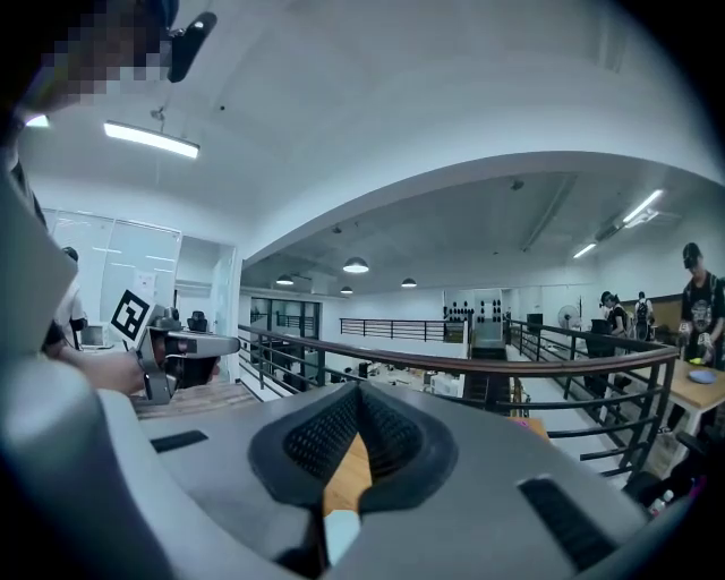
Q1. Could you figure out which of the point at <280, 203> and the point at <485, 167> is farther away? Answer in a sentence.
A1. That would be the point at <280, 203>.

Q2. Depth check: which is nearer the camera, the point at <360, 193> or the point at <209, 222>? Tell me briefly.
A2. The point at <360, 193>, it seems.

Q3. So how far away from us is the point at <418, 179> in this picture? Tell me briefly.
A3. Depth: 3.2 ft.

